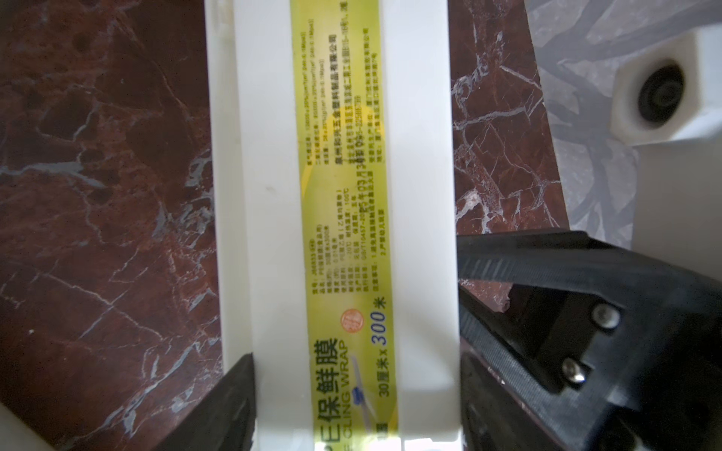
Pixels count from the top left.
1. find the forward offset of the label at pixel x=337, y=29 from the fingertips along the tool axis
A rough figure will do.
The label at pixel x=337, y=29 is 4 cm ahead.
